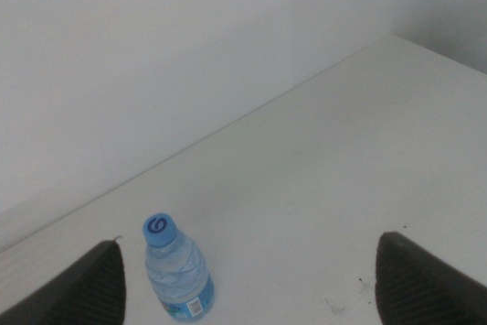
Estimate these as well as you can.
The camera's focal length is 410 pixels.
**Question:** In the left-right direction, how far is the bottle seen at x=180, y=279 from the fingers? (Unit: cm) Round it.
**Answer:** Estimate: 6 centimeters left.

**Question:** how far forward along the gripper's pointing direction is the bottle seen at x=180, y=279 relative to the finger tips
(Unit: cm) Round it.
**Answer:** I'd say 26 centimeters.

